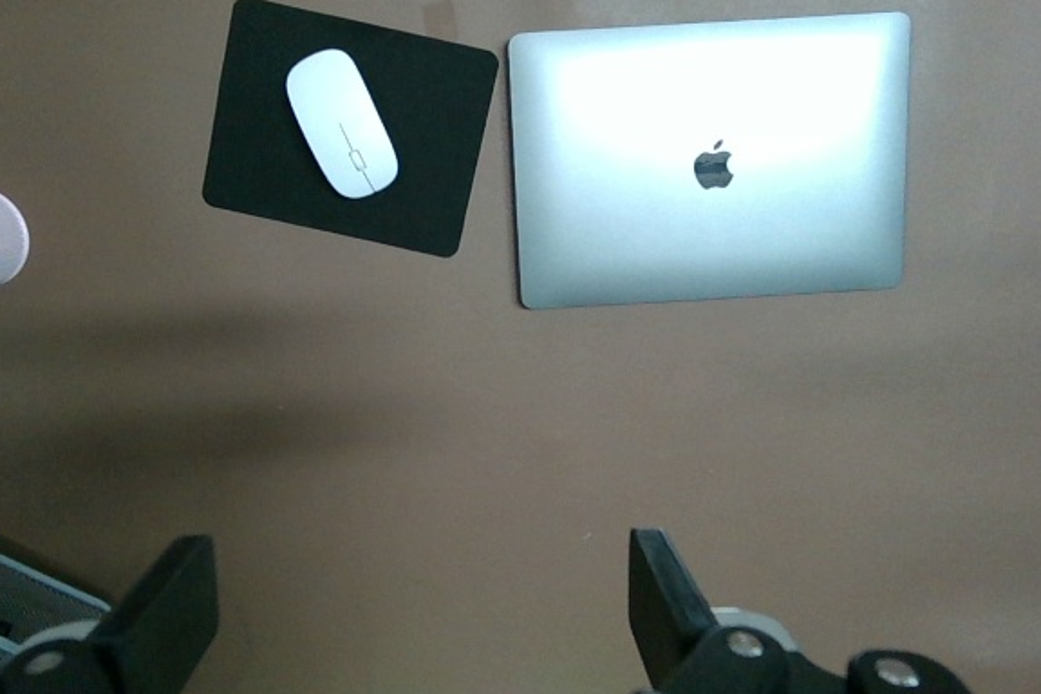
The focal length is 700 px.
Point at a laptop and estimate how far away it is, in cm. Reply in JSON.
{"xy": [714, 158], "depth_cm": 53.8}
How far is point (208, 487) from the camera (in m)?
0.589
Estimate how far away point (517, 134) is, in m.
0.536
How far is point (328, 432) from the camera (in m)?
0.581
